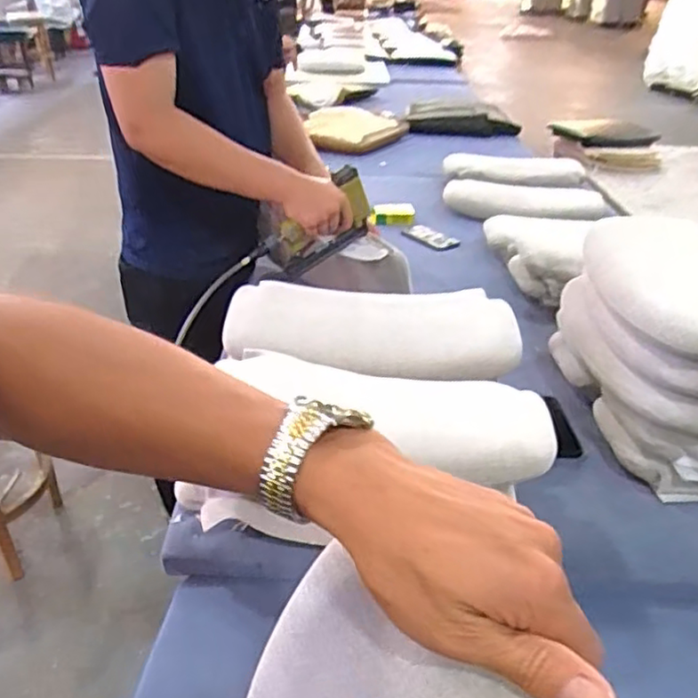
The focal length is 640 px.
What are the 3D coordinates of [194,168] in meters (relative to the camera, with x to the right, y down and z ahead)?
(-0.288, -0.321, 1.215)

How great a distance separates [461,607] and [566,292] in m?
1.055

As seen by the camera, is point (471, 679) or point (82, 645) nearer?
point (471, 679)

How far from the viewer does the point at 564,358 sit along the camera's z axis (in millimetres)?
1191

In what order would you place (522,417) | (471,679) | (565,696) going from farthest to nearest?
(522,417) → (471,679) → (565,696)

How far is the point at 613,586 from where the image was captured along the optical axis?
80.5 centimetres

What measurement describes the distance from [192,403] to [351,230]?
1.037 meters

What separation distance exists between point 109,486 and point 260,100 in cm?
123.3

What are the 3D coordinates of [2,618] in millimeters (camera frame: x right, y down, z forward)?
(-959, 742, 1597)

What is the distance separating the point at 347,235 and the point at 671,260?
568mm

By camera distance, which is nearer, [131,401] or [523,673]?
[523,673]

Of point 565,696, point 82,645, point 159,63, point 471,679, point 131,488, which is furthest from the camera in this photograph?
point 131,488

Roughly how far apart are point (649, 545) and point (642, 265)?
1.300ft

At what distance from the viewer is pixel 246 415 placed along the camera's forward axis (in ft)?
0.948

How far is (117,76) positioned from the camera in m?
1.132

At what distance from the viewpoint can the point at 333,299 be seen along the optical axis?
1.073 metres

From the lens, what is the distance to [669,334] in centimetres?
84.5

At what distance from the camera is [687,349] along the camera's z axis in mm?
823

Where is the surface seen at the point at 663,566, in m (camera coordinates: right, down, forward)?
(0.405, 0.285, 0.820)

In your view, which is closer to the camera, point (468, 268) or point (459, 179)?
point (468, 268)

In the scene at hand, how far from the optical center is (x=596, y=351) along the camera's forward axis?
1.016 meters

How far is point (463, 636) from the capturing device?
23.5 cm

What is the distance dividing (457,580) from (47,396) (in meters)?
0.210
